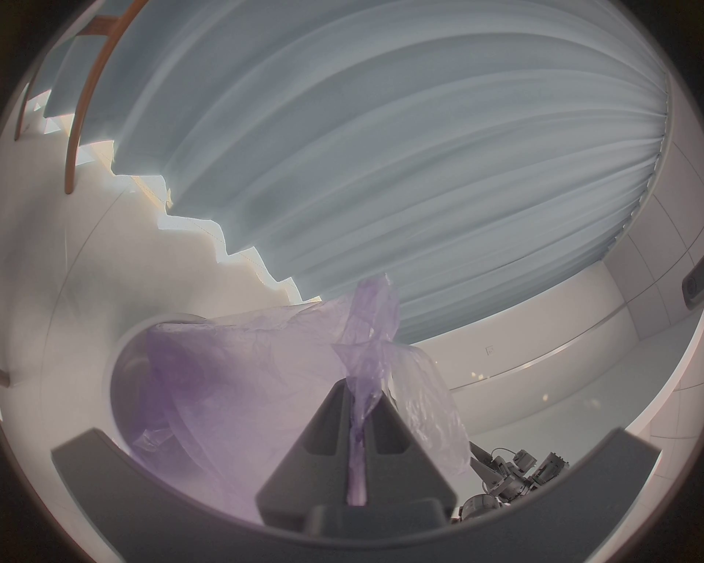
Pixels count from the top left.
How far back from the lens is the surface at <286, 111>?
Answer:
27.3cm.
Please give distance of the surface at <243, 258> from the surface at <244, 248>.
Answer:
Looks like 9.0cm.
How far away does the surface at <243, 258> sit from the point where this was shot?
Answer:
Maybe 64.3cm.
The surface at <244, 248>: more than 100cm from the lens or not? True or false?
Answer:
False
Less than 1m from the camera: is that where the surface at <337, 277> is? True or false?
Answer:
True
